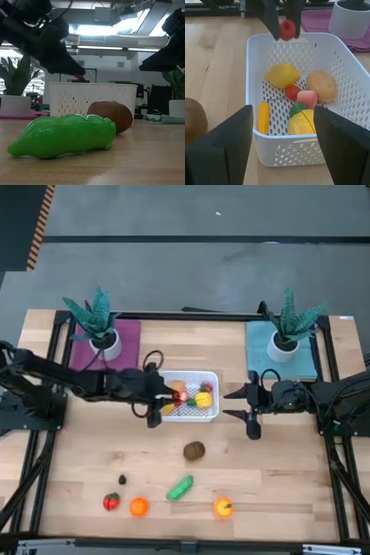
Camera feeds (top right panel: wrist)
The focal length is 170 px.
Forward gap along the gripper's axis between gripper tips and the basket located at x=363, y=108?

102 mm

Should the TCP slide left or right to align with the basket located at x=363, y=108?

right

